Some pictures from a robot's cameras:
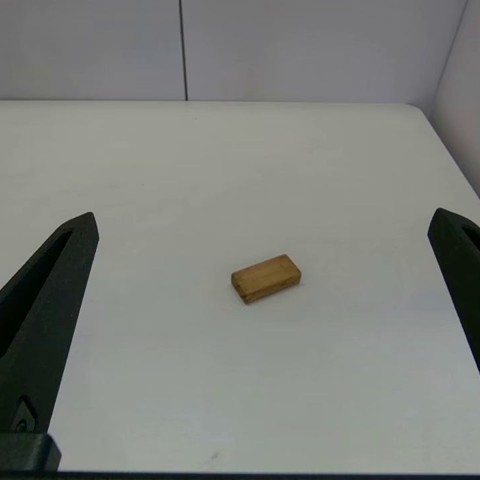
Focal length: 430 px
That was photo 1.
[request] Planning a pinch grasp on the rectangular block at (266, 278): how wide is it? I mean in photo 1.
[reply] 1.3 inches
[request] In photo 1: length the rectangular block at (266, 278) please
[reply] 2.5 inches
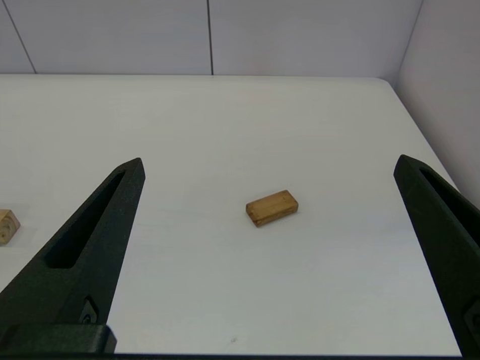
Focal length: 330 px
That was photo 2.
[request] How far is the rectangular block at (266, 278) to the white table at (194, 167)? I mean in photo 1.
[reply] 9.5 inches
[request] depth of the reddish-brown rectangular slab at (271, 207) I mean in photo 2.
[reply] 15.8 inches
